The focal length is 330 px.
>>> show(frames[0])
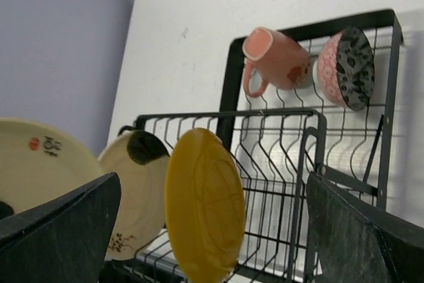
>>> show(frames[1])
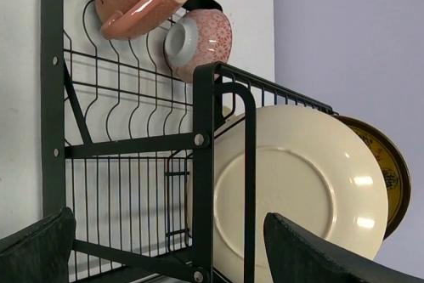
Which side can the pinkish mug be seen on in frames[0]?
right
